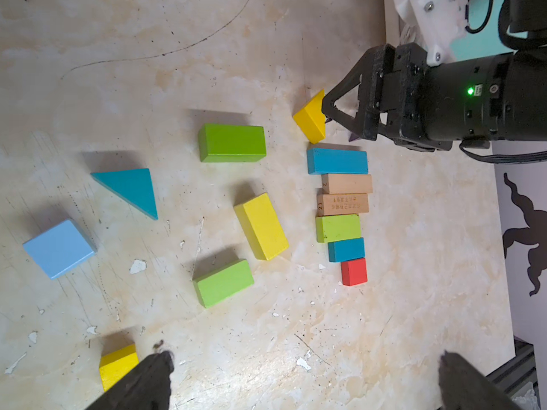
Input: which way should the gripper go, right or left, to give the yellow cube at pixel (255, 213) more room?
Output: Right.
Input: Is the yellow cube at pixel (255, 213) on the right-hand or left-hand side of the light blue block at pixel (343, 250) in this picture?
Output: Left.
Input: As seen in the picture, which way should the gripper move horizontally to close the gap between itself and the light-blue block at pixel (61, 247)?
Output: Left.
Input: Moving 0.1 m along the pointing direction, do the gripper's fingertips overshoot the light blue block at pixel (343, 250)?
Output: No.
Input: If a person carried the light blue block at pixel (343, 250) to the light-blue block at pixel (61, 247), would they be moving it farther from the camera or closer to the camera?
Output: Closer.
